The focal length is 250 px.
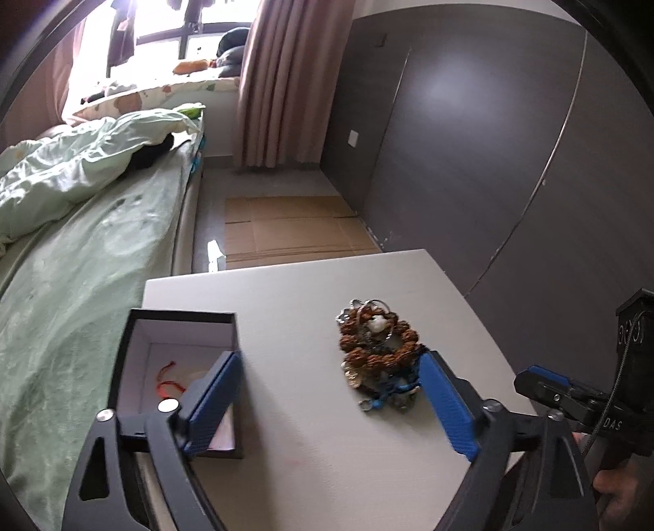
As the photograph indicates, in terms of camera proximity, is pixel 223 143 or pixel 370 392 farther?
pixel 223 143

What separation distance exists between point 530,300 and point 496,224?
229mm

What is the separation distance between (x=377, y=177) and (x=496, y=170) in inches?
24.49

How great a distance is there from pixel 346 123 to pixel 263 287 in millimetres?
1350

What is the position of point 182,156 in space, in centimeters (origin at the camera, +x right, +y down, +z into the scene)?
(-45.0, -39.4, 60.6)

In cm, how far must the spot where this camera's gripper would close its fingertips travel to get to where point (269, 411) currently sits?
11.8

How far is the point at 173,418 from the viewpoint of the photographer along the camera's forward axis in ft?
0.199

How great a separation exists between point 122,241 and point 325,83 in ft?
4.884

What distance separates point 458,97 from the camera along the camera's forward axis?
1.861 feet

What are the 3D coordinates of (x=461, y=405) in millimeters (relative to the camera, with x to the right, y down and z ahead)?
(45, 41, 70)

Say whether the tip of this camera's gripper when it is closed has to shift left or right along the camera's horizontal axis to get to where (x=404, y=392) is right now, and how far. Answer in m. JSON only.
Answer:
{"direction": "right", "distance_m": 0.074}

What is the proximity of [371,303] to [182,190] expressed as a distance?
2.014ft

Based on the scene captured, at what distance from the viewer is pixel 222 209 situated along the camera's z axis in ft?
3.787

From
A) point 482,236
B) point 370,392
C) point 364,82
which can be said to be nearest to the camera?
point 370,392

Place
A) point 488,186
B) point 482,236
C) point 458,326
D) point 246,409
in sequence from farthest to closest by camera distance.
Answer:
point 482,236 > point 488,186 > point 458,326 > point 246,409

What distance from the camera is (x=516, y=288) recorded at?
0.542 m

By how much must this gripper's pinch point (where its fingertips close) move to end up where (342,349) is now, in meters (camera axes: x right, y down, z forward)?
(0.013, 0.029, 0.109)

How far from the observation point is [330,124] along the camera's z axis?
1.407 metres

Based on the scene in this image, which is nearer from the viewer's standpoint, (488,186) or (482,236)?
(488,186)

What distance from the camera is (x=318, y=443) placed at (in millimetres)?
188

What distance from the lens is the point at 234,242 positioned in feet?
3.285

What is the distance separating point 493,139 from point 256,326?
75.4 centimetres

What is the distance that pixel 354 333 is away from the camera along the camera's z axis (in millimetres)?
249

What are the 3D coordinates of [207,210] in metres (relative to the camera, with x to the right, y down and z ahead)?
(-0.611, -0.368, 1.125)

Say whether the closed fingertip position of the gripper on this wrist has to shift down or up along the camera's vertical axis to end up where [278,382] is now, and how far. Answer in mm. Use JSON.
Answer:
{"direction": "down", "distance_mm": 58}

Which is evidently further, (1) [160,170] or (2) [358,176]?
(2) [358,176]

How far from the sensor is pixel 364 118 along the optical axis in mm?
1073
